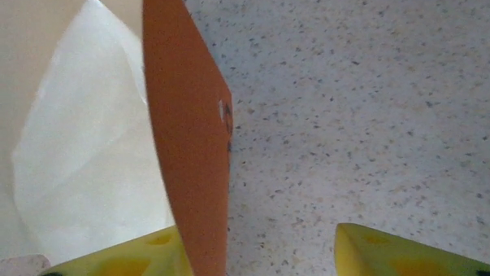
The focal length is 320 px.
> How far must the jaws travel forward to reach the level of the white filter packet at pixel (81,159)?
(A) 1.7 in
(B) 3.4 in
(B)
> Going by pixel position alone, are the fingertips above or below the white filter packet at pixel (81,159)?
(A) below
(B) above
(A)
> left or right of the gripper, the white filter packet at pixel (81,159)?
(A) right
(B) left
(B)
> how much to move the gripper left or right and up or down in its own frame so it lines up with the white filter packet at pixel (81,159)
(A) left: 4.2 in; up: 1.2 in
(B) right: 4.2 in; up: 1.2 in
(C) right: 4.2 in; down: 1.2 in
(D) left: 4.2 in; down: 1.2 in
(D)
